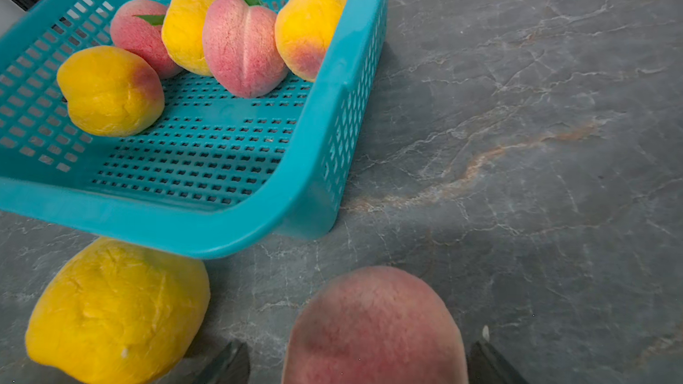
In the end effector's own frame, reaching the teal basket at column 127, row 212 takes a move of 8.5 centimetres to the left, 2.5 centimetres up and 2.1 centimetres forward.
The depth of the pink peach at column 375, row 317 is 10.0 centimetres.
